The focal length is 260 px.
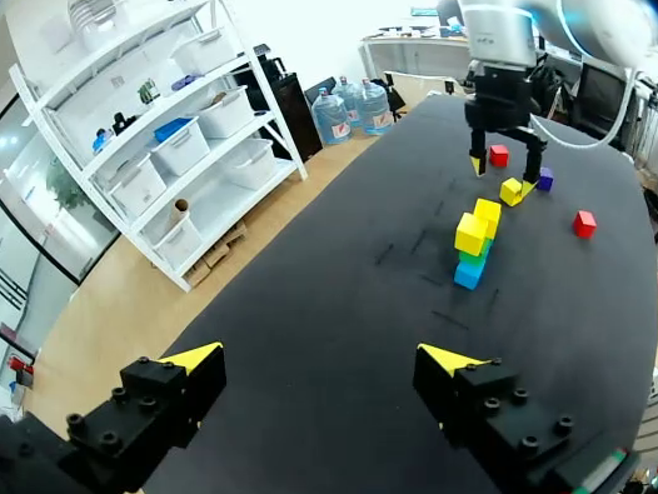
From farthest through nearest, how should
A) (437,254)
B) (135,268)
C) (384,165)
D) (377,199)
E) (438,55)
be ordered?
(438,55) → (135,268) → (384,165) → (377,199) → (437,254)

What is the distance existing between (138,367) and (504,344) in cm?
32.5

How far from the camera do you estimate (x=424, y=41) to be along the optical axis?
154.0cm

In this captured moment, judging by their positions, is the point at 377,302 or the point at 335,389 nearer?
the point at 335,389

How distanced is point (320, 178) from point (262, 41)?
115.8 cm

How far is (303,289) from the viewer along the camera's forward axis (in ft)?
1.190

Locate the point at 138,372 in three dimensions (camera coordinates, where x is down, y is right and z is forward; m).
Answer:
(0.041, -0.062, 0.062)

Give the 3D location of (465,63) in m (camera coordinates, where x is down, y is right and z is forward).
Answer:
(-1.767, 1.336, 1.817)

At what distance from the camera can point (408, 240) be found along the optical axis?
0.368 meters

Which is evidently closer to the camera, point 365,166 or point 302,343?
point 302,343

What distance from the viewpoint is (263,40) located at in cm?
145.1

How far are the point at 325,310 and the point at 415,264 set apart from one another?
0.134 m

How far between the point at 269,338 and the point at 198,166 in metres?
1.189

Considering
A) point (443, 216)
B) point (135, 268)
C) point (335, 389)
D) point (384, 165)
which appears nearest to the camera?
point (335, 389)

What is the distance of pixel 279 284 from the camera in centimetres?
37.8

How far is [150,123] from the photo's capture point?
120.8cm

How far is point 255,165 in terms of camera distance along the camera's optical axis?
1.499 metres

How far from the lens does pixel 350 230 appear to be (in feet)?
1.345

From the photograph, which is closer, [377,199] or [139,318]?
[377,199]

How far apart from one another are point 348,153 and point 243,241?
0.982 meters

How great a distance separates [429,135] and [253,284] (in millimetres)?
490

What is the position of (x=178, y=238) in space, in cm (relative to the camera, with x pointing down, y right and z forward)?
(-5.2, -83.1, 128.6)

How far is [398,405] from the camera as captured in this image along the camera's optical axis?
234 mm
